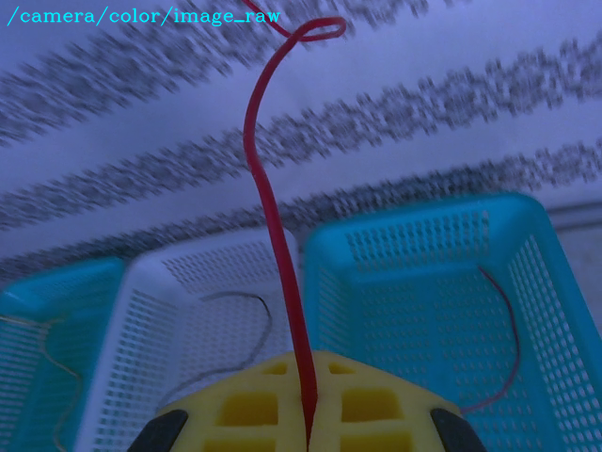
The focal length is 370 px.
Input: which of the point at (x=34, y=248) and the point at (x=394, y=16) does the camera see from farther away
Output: The point at (x=34, y=248)
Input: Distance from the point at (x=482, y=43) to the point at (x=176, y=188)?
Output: About 38.5 cm
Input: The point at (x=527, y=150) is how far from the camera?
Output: About 41.6 cm
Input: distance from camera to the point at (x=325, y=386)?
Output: About 7.2 cm
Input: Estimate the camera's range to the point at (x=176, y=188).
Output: About 49.7 cm
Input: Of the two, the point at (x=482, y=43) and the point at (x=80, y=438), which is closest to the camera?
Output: The point at (x=482, y=43)
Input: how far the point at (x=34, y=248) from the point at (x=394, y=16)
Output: About 67.0 cm
